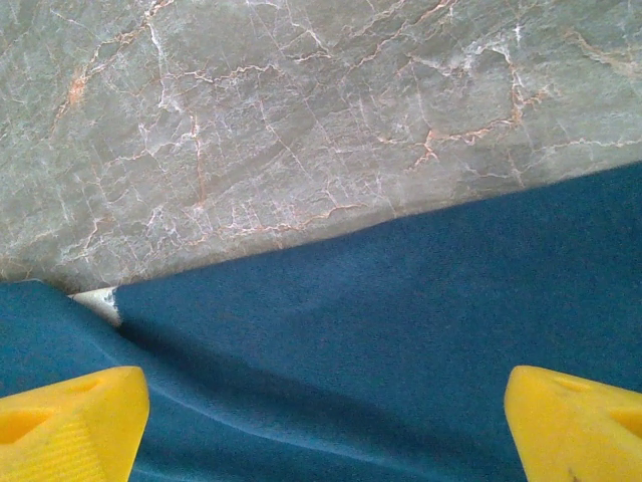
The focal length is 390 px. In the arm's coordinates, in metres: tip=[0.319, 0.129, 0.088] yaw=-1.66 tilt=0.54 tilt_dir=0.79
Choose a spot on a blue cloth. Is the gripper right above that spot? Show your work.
Blue cloth: pixel (353, 356)
Going straight down, the gripper lands at: (399, 307)
Gap right in the image ≈ -0.019 m
Gap up in the image ≈ -0.024 m
Image right, in the arm's axes = (cos(yaw), sin(yaw)) = (cos(-1.66), sin(-1.66)) = (-0.089, -0.996)
Image up, in the arm's axes = (-sin(yaw), cos(yaw)) = (0.996, -0.089)
Move = gap right · image right + gap up · image up = -0.019 · (-0.089, -0.996) + (-0.024) · (0.996, -0.089) = (-0.022, 0.021) m
Target = tip + move = (0.319, 0.129) + (-0.022, 0.021) = (0.297, 0.150) m
Distance to move = √((-0.022)² + 0.021²) = 0.030 m
Lined up (within 0.02 m)? 0.030 ≥ 0.02, so no
